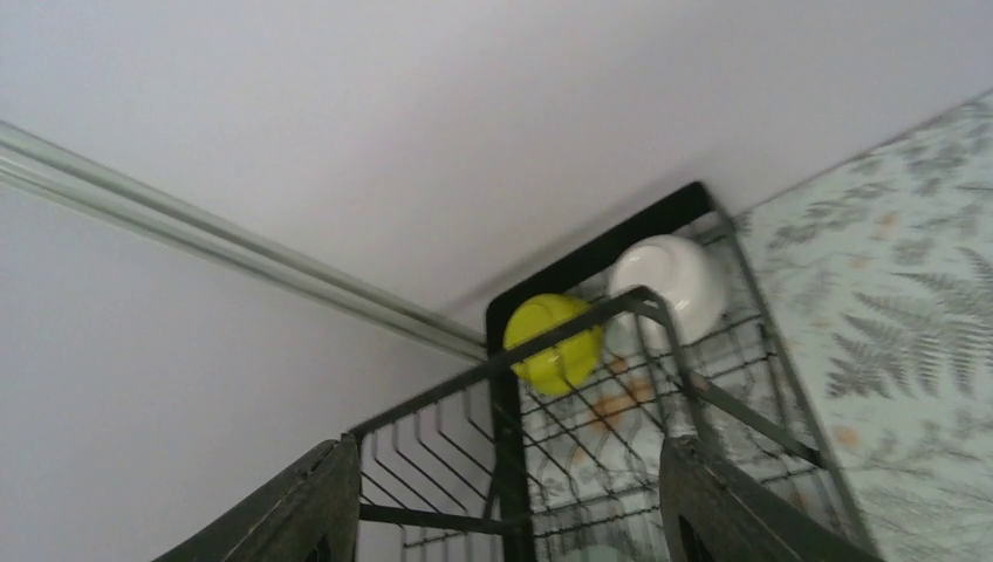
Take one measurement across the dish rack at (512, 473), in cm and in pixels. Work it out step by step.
True span ~ 39.1 cm
Edge pixels: (399, 538), (793, 367)
Span in the image = sqrt((793 - 399)**2 + (538 - 367)**2) = 430 px
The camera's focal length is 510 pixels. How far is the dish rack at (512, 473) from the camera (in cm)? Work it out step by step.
Depth = focal length * true span / span in the image = 510 * 39.1 / 430 = 46.4 cm
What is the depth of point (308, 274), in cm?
51.6
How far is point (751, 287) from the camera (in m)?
0.425
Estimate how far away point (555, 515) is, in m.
0.504
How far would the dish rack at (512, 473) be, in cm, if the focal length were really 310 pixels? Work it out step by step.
Depth = focal length * true span / span in the image = 310 * 39.1 / 430 = 28.2 cm
